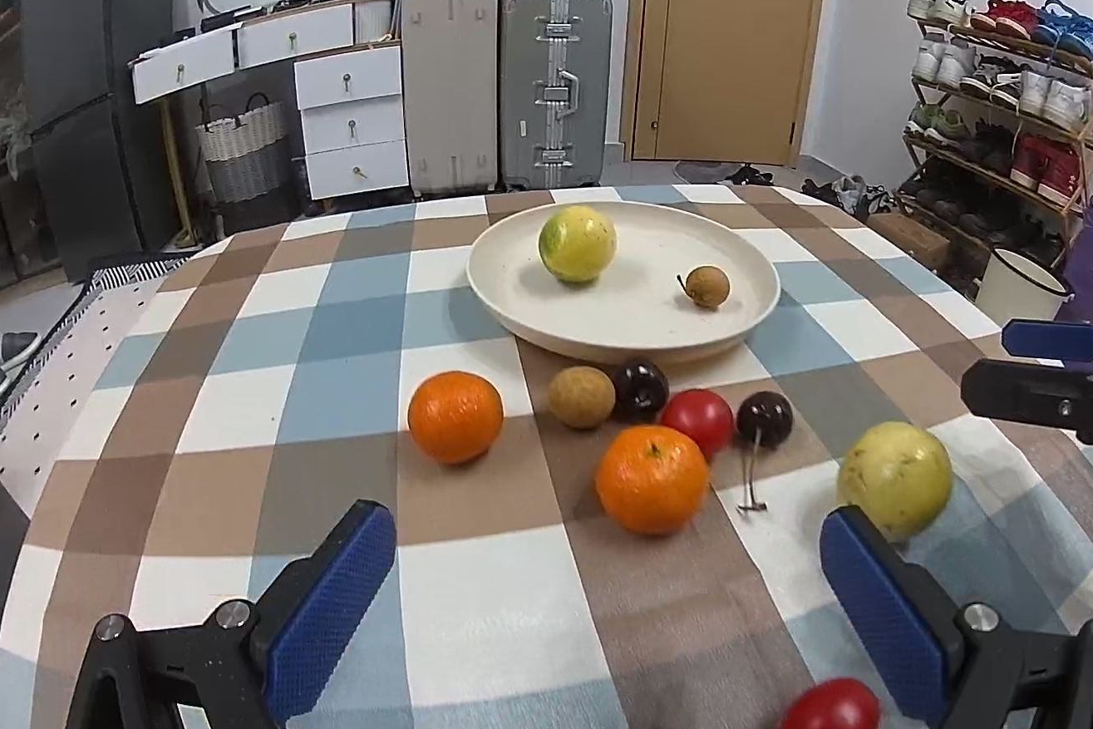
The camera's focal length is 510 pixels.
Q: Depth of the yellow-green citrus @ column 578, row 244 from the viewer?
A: 355 millimeters, roughly.
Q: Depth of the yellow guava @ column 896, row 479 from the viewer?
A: 188 millimeters, roughly.
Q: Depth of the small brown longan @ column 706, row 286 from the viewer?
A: 351 millimeters, roughly.
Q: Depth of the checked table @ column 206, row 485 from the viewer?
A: 208 millimeters, roughly.
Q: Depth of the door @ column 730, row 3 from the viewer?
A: 1979 millimeters, roughly.
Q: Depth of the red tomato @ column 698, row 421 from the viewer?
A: 241 millimeters, roughly.
